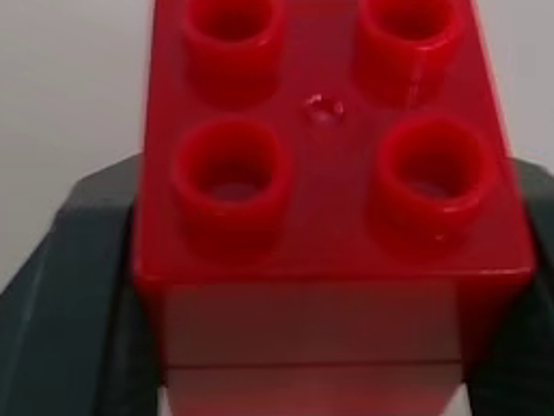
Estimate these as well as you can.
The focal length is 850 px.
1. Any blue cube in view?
No.
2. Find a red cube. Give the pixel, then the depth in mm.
(328, 179), 72 mm
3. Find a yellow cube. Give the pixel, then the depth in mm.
This photo doesn't show any yellow cube.
